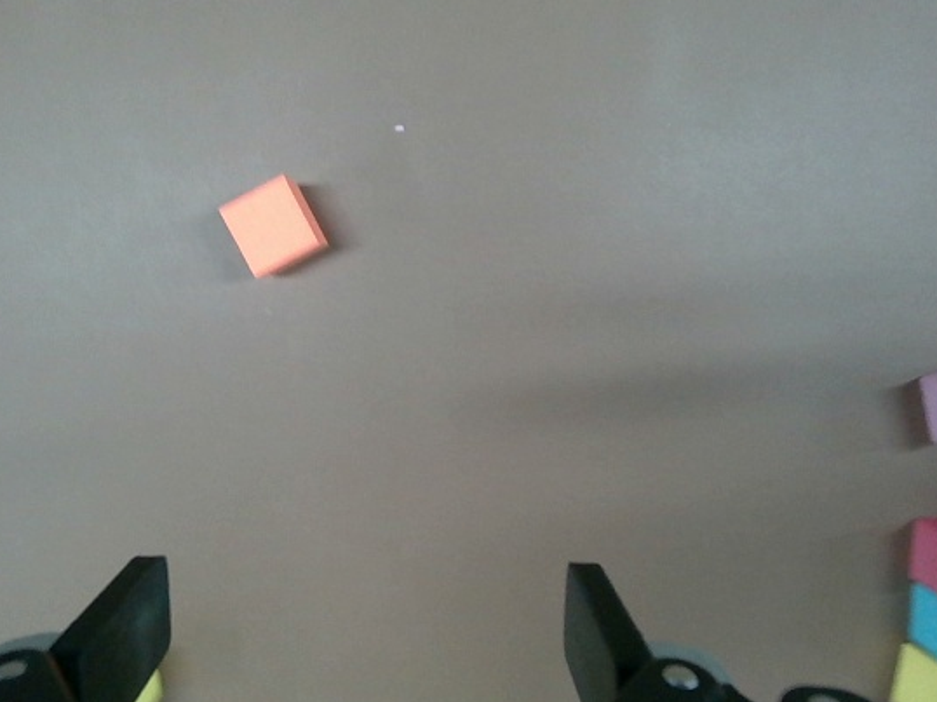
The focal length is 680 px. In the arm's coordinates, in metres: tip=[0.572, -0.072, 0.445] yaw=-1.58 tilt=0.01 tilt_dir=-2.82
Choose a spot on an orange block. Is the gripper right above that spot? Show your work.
Orange block: pixel (272, 222)
Where the gripper would land: (398, 361)
Offset right in the image ≈ -0.097 m
Offset up in the image ≈ 0.121 m
Image right, in the arm's axes = (cos(yaw), sin(yaw)) = (cos(-1.58), sin(-1.58)) = (-0.009, -1.000)
Image up, in the arm's axes = (-sin(yaw), cos(yaw)) = (1.000, -0.009)
Move = offset right × image right + offset up × image up = -0.097 × (-0.009, -1.000) + 0.121 × (1.000, -0.009) = (0.122, 0.096) m
Target = tip + move = (0.572, -0.072) + (0.122, 0.096) = (0.694, 0.024) m
Length of the move = √(0.122² + 0.096²) = 0.155 m
Lined up (within 0.02 m)? 0.155 ≥ 0.02, so no
